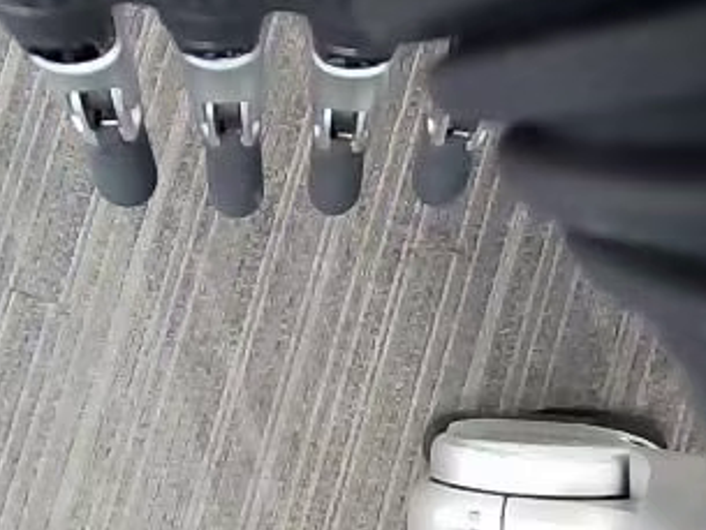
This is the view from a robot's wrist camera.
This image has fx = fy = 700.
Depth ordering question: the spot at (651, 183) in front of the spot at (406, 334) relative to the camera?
yes
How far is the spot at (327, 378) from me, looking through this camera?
588 millimetres
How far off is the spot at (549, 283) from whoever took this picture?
567 millimetres
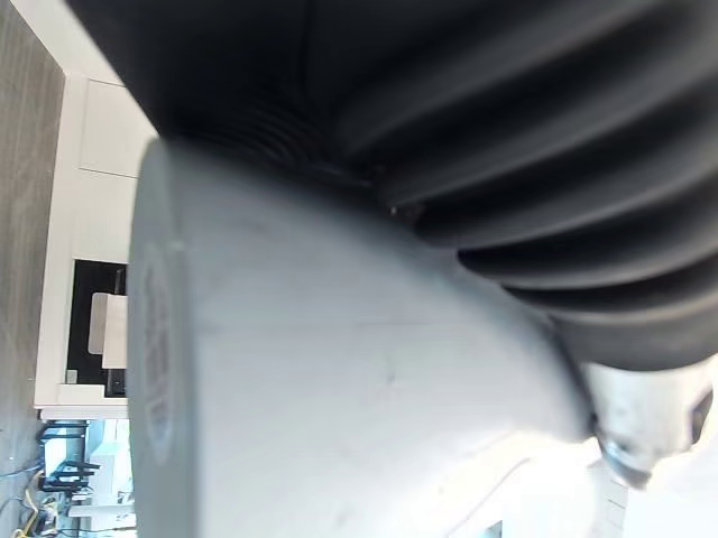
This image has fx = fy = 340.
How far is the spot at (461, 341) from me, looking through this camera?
68 millimetres
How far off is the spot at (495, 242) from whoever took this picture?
65 millimetres
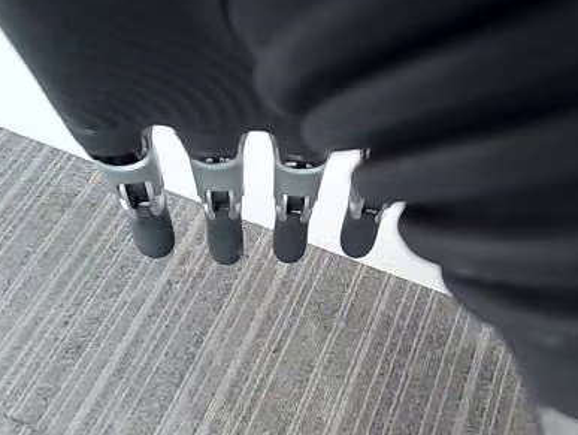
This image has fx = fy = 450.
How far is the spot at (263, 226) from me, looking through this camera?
686 millimetres
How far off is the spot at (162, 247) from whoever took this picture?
204 millimetres
